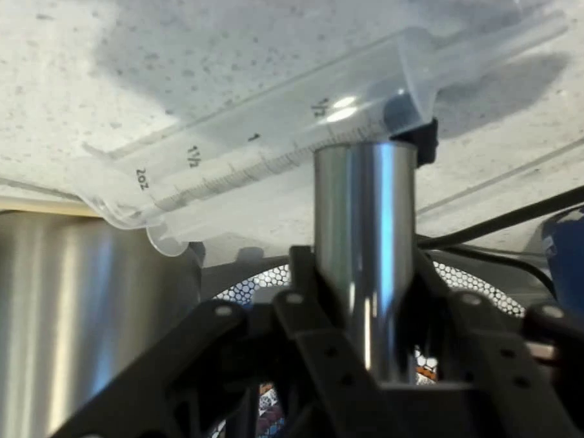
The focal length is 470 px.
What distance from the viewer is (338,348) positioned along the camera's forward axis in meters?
0.098

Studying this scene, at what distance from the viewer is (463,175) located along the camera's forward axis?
257mm

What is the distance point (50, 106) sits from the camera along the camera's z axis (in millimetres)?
168

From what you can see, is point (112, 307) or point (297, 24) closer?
point (297, 24)

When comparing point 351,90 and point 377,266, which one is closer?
point 377,266

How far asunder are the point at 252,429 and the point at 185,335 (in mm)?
197

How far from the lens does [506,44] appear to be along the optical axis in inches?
6.36

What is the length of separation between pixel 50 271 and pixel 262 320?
0.169 metres

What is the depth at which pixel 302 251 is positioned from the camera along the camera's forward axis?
0.536 feet

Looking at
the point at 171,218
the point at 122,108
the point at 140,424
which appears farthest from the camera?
the point at 171,218

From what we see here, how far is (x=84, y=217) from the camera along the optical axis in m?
0.249

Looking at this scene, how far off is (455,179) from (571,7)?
0.387ft

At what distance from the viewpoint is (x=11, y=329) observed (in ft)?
0.779

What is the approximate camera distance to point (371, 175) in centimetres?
13.3

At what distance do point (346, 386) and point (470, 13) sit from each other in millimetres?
120

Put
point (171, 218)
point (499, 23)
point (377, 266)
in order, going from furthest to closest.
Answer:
1. point (171, 218)
2. point (499, 23)
3. point (377, 266)

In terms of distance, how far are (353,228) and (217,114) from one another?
80 mm

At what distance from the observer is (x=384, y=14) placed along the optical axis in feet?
0.470

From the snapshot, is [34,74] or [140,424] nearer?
[140,424]

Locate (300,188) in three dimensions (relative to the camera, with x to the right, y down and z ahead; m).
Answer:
(0.004, -0.017, 0.253)

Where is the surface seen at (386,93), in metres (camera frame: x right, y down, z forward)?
(0.032, -0.043, 0.165)

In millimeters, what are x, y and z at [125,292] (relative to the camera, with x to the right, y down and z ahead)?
(-91, 40, 254)

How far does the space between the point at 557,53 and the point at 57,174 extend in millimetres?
211
